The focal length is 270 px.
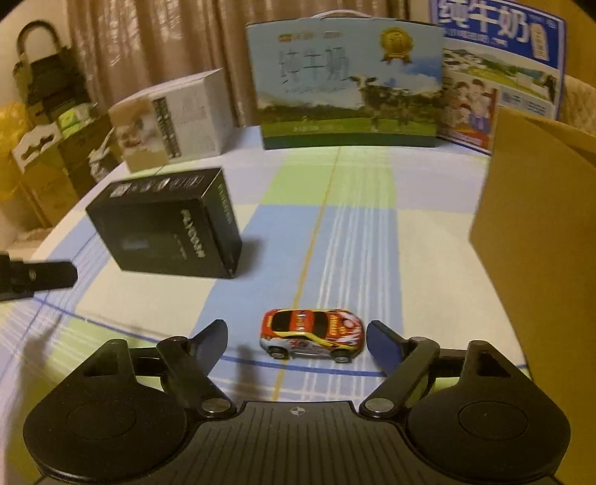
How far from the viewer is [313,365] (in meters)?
0.163

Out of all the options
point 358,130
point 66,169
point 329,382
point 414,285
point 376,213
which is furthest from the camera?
point 66,169

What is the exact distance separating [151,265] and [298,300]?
0.441 feet

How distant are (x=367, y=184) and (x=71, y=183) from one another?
103.0 centimetres

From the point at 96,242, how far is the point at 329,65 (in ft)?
1.242

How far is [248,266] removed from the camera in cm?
23.0

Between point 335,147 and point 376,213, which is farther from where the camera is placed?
point 335,147

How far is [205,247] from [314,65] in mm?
290

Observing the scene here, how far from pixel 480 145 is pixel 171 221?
458mm

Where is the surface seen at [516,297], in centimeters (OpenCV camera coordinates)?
(15.7, 2.7, 15.1)

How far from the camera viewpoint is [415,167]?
33.2cm

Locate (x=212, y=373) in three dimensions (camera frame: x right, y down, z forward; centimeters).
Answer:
(-5.4, 7.3, 16.4)

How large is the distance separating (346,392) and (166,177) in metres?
0.202

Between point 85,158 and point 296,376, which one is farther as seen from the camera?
point 85,158

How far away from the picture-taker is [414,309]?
0.602ft

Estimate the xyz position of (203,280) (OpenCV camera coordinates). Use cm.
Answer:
(-7.6, 1.7, 22.3)

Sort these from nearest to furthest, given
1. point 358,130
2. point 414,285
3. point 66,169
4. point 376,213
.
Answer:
point 414,285 → point 376,213 → point 358,130 → point 66,169

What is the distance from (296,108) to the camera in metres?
0.357

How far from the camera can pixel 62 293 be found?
22.6 cm

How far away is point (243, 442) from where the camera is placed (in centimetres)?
4.6

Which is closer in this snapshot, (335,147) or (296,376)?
(296,376)

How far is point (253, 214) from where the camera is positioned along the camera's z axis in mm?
284

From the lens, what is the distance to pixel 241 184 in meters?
0.333
